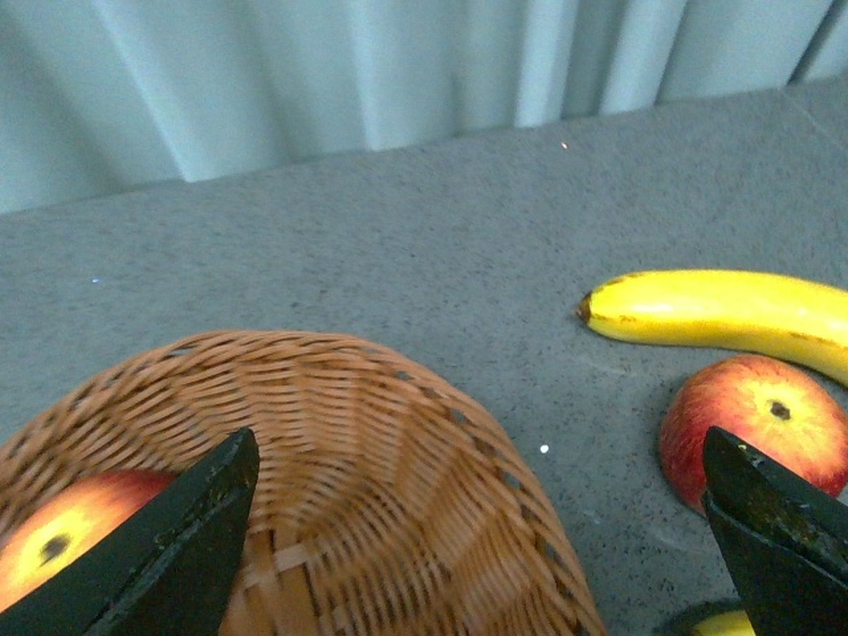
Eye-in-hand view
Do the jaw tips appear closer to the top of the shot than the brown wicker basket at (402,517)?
Yes

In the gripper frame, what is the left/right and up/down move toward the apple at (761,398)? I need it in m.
Right 0.126 m; down 0.061 m

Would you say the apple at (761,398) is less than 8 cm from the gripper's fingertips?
No

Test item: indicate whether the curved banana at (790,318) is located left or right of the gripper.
Right

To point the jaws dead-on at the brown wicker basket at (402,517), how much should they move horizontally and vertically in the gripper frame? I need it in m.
Left 0.018 m; down 0.121 m

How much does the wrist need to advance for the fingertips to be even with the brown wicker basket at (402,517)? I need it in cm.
8.3 cm

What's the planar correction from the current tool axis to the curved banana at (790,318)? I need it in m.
Right 0.178 m; down 0.060 m

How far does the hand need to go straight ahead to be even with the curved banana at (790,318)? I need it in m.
0.155 m

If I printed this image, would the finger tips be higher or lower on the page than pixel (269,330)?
Lower

